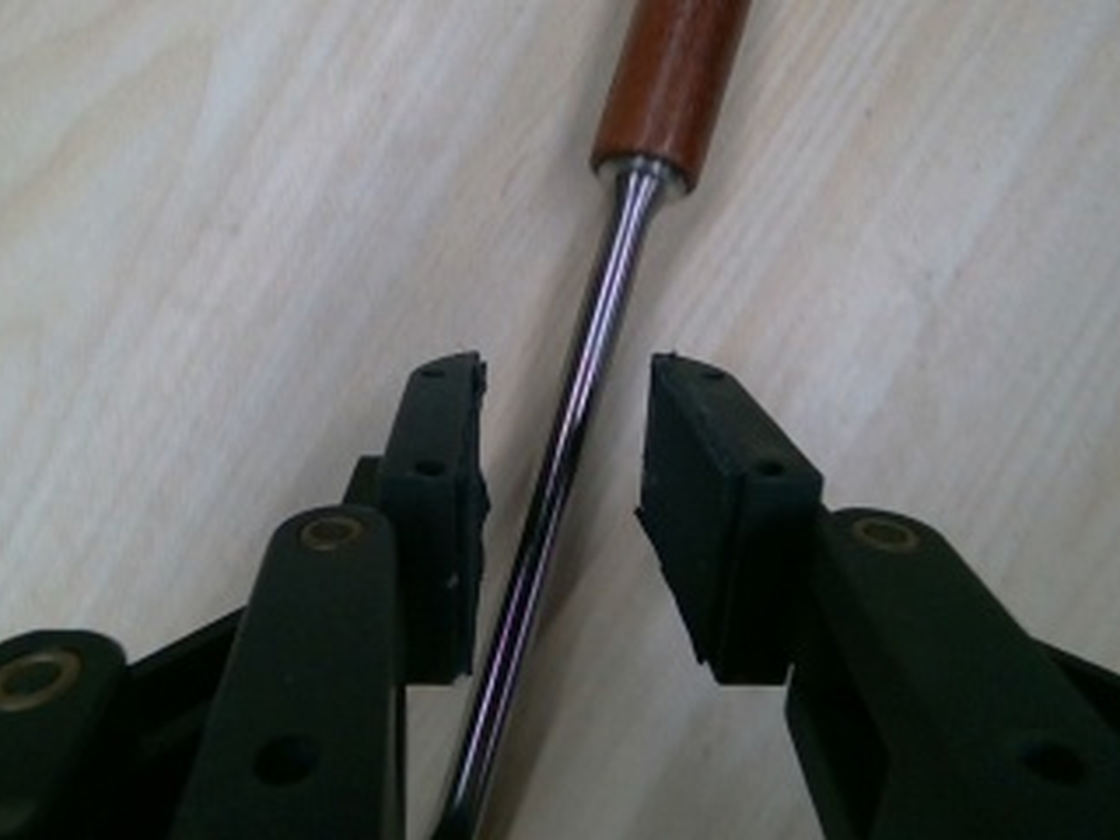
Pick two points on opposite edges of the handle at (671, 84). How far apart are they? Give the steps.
True size ≈ 1.4 cm
Edge pixels: (619, 69), (720, 98)
Size in the image = √((720 - 619)² + (98 - 69)²) = 105 px
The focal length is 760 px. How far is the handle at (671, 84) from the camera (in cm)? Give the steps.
Depth = focal length × true size / size in the image = 760 × 1.4 / 105 = 10.1 cm
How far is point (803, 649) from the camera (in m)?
0.078
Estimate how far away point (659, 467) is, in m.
0.098
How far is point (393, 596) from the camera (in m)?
0.065
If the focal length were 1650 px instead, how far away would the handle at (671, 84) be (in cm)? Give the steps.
Depth = focal length × true size / size in the image = 1650 × 1.4 / 105 = 22.0 cm
